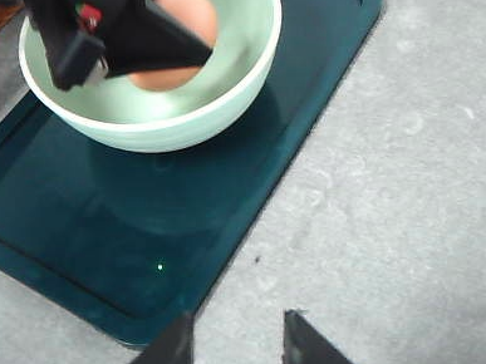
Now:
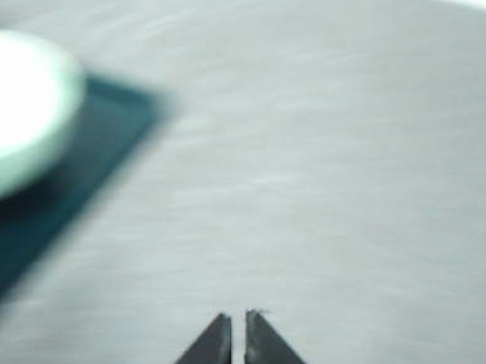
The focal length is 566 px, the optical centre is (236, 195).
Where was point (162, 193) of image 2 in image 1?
[377, 116]
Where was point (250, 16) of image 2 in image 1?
out of view
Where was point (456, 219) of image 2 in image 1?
out of view
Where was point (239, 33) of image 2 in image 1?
out of view
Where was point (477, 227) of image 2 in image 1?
out of view
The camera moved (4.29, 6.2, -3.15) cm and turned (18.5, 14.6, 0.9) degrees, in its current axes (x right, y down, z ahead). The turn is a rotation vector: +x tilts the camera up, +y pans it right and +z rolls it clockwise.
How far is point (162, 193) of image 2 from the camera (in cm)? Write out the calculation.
In image 1: (377, 116)
Lens distortion: small
With the camera's turn undone = (377, 116) rotated by (-18.5, -14.6, -0.9) degrees = (229, 300)
Shift in y = 300 - 193 = 107 px
Pixels from centre = 300 - 195 = 105 px
Depth = (focal length * move down - pixels from centre * move ahead) / shift = (566 * 6.2 - 105 * (-3.15)) / 107 = (3509.2 - (-330.75)) / 107 = 3839.95 / 107 = 35.9 cm
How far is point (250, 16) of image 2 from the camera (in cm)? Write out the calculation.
In image 1: out of view, so can't triangulate
Estimated depth ≈ 55.1 cm
